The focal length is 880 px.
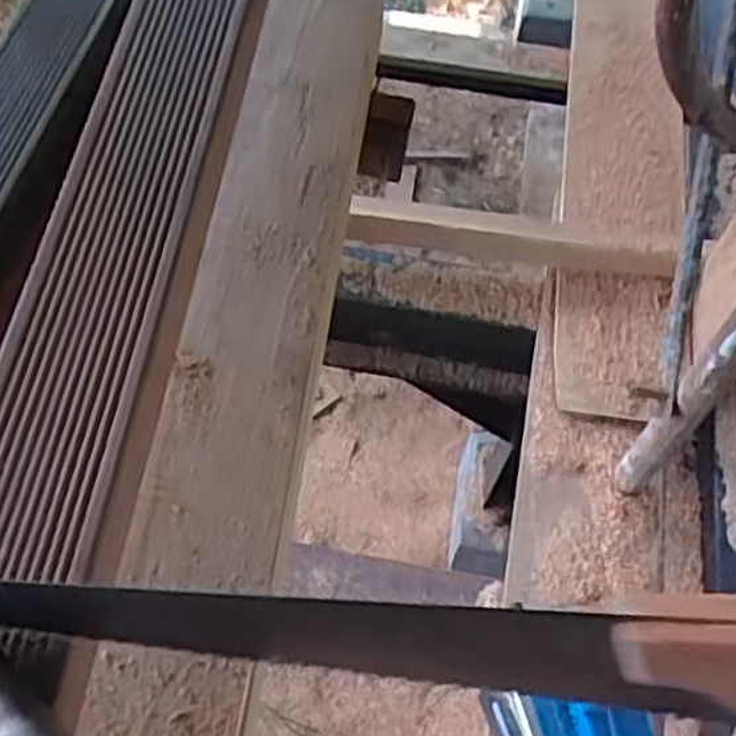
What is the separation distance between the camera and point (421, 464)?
84.34 inches

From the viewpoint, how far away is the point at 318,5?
0.750 metres

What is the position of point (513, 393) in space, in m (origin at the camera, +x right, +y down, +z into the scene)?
(0.249, 0.045, 1.516)

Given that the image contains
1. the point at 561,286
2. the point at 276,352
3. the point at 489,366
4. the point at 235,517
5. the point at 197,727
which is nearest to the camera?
the point at 197,727

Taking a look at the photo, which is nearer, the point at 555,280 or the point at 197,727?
the point at 197,727

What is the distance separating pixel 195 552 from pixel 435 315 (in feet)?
3.112

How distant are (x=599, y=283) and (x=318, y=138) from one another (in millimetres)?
786

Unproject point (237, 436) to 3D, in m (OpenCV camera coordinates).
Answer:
(-0.075, 0.039, 0.497)

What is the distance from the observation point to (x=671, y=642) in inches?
9.93

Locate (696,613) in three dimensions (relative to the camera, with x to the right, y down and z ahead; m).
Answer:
(0.094, 0.070, 0.255)

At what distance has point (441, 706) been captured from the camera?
1870 mm

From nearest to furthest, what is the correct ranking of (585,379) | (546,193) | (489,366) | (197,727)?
1. (197,727)
2. (585,379)
3. (489,366)
4. (546,193)

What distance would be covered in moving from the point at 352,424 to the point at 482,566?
1.901 feet

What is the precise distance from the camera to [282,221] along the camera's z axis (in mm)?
593

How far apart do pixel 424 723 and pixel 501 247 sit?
1.086 m

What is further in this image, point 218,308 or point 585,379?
point 585,379

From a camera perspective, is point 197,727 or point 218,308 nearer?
point 197,727

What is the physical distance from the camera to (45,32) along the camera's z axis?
0.708m

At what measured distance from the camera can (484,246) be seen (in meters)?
1.338

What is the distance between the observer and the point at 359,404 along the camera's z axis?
231.4 centimetres

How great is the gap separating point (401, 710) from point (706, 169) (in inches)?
53.46

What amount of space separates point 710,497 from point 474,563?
0.739 metres

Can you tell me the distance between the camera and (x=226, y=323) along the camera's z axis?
540mm
